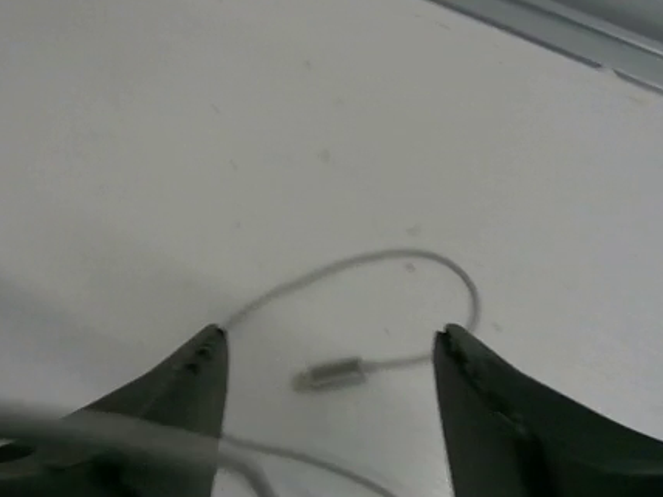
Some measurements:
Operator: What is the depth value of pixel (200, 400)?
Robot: 4.6 inches
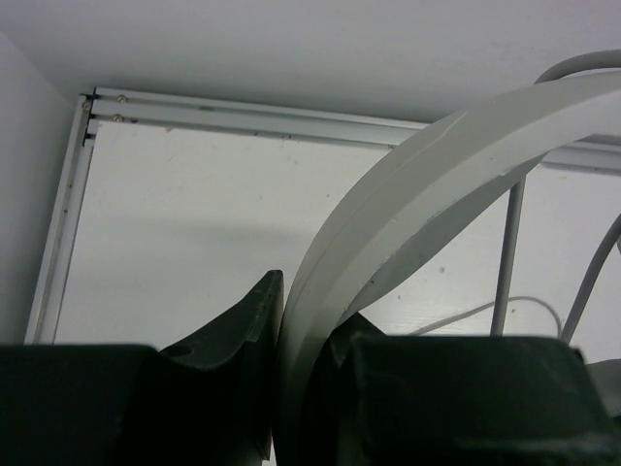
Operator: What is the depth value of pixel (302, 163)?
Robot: 20.3 inches
